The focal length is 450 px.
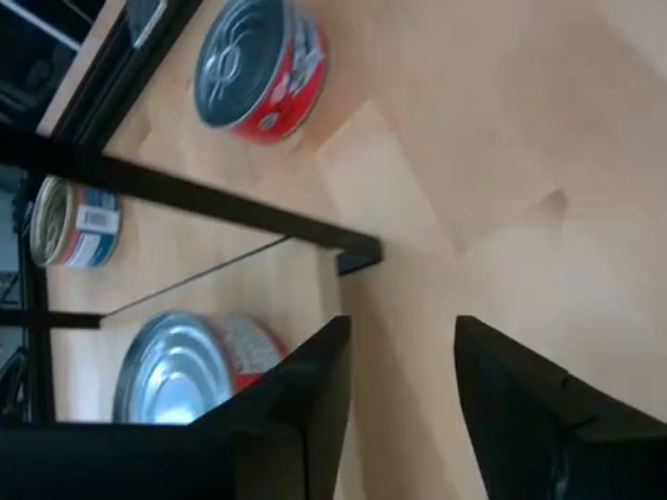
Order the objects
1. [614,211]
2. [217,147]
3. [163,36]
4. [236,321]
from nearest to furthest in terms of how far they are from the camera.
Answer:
[614,211]
[236,321]
[217,147]
[163,36]

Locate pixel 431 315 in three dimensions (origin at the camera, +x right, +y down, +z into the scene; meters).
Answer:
(0.041, 0.028, 0.186)

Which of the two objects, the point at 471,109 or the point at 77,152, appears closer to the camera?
the point at 77,152

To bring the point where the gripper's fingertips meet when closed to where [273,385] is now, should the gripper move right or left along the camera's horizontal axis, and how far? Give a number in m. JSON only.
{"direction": "left", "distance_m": 0.027}

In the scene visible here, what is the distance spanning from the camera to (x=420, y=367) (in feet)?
0.611

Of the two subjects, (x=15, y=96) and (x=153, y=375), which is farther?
(x=15, y=96)

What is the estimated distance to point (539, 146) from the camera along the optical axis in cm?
16.5

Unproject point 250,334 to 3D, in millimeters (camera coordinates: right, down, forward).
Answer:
(-31, 33, 176)

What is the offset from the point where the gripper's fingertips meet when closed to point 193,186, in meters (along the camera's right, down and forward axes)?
(-0.060, -0.039, 0.029)

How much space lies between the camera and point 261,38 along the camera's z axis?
247mm

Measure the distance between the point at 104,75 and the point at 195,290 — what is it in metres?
0.305

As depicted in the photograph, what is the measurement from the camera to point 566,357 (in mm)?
149

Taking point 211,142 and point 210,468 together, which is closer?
point 210,468

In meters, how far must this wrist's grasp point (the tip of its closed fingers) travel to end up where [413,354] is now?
0.087

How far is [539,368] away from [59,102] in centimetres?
63.4

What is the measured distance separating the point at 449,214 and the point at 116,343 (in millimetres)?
215

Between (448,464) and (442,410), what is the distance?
0.067 ft

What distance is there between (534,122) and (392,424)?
0.447 ft

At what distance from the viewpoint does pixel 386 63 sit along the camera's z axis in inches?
8.80

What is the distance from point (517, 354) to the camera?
0.077 metres

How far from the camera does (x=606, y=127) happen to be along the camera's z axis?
150mm

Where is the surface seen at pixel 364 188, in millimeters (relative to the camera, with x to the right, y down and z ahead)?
(16, -30, 221)

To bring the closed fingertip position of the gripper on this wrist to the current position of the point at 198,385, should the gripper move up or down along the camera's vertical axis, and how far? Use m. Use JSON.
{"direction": "down", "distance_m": 0.029}

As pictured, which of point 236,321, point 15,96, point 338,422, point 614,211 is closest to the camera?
point 338,422

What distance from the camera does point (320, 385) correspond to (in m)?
0.067

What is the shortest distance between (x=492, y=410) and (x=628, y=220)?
0.324ft

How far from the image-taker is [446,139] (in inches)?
7.63
